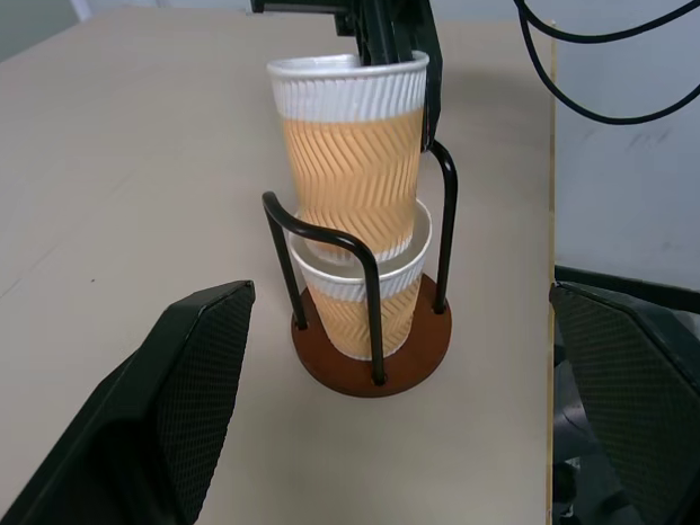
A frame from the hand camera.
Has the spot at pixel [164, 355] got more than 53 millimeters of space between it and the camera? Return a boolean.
True

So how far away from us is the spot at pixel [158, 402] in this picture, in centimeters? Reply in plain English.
Relative to the camera, the spot at pixel [158, 402] sits at a depth of 6.1 centimeters.

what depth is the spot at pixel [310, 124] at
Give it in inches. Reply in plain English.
The range from the camera to the spot at pixel [310, 124] is 6.6 inches.

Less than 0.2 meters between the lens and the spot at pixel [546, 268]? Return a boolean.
False

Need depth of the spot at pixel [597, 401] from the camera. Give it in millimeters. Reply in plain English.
The range from the camera to the spot at pixel [597, 401] is 83 millimeters.

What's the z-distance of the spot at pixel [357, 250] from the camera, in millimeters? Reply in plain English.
Along the camera's viewing axis, the spot at pixel [357, 250] is 182 millimeters out.

